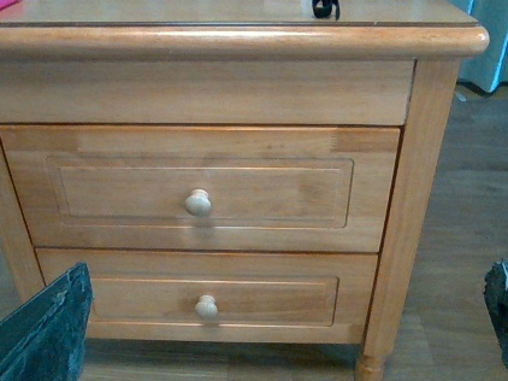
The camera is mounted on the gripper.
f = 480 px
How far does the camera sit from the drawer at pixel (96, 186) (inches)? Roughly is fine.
19 in
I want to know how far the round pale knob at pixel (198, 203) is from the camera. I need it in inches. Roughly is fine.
18 in
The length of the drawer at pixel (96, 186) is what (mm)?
368 mm
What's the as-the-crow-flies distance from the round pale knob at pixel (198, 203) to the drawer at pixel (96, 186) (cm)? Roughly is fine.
10 cm
